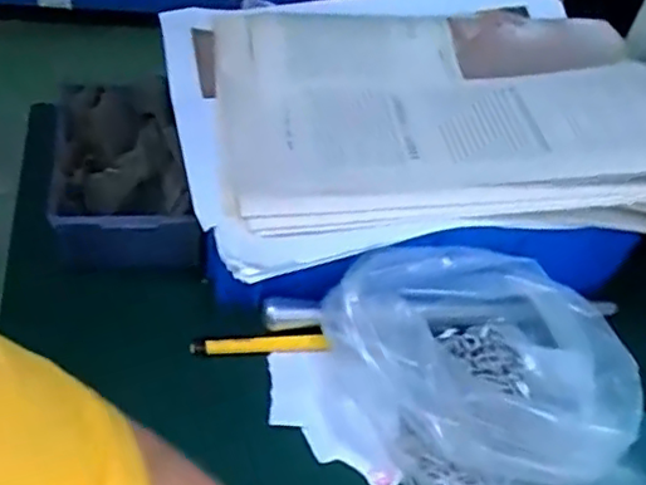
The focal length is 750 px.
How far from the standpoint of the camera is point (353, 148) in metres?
0.435

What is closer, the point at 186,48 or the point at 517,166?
the point at 517,166

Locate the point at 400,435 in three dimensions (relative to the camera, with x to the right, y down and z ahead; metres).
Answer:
(0.044, 0.111, 0.435)

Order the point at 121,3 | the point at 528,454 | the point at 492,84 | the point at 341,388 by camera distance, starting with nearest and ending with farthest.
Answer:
the point at 528,454 → the point at 341,388 → the point at 492,84 → the point at 121,3

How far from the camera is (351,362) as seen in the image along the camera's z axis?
0.466 meters

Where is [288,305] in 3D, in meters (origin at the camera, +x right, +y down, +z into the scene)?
(-0.022, 0.040, 0.473)

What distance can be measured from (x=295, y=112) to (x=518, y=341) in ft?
0.658

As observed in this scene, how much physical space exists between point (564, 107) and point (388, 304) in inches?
6.53

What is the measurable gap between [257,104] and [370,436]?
0.708ft

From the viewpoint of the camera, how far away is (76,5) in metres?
2.491

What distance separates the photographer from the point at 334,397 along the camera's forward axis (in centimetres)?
45.0

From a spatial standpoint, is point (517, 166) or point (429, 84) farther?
point (429, 84)

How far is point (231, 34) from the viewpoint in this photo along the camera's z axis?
53.4 cm

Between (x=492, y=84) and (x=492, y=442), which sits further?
(x=492, y=84)

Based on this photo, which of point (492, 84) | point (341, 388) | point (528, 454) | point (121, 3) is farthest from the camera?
point (121, 3)

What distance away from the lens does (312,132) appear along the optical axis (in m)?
0.452

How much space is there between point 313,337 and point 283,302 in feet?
0.098

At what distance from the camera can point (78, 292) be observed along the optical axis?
0.489m

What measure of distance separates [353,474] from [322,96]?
9.05 inches

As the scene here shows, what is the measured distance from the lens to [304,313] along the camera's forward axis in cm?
47.4

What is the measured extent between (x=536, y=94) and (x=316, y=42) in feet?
0.489

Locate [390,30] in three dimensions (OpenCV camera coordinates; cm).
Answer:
(4.6, -14.8, 53.2)

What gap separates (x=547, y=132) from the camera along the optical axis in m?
0.463
